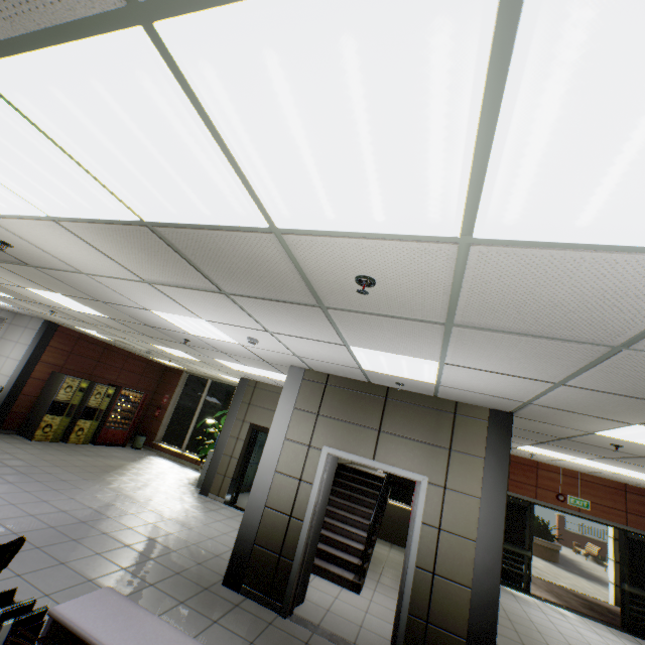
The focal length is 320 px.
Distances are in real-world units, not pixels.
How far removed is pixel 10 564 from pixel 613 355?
6.29m

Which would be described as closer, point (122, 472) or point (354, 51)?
point (354, 51)

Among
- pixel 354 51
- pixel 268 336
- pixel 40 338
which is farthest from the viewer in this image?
pixel 40 338

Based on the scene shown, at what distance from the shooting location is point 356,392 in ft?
17.0

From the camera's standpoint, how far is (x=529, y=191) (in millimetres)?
1152

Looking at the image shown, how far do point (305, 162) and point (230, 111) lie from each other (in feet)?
1.06

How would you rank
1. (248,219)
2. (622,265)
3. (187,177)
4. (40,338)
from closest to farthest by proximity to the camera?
(622,265) < (187,177) < (248,219) < (40,338)

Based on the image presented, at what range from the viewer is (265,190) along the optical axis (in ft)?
5.04

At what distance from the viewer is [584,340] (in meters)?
2.04

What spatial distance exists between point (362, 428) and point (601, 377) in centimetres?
312

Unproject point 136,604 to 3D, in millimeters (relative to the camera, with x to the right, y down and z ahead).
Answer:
(-1010, 1530, 1752)

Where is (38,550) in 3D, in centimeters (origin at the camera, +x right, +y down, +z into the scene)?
(-364, 293, 414)

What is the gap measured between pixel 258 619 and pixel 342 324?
3986 mm

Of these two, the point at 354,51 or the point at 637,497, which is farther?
the point at 637,497

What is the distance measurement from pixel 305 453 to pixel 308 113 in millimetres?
4789

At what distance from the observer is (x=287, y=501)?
4816 mm

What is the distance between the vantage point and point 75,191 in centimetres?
204

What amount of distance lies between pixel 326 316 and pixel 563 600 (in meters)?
11.4

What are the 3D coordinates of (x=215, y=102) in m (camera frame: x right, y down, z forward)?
(-0.39, -0.79, 1.16)

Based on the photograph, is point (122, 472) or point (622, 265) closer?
point (622, 265)

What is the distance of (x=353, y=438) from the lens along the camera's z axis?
491cm

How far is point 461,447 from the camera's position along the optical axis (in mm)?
4477

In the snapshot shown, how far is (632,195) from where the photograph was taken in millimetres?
1059
